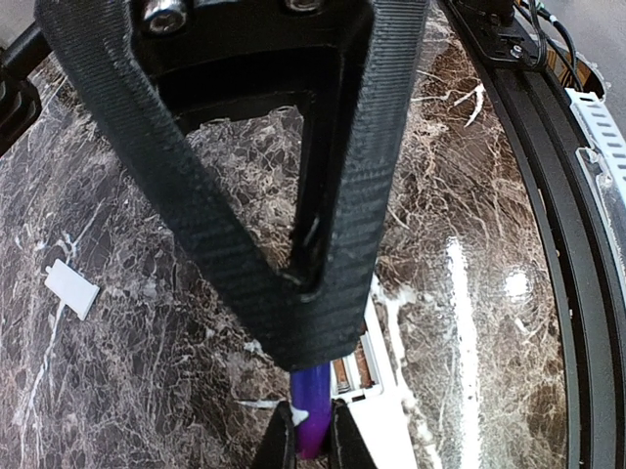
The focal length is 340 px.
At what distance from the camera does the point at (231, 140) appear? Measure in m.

Depth: 0.237 m.

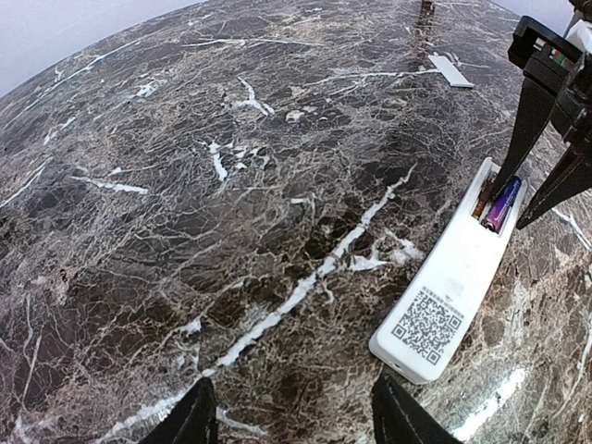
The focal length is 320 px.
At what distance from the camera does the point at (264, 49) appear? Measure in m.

Depth: 0.304 m.

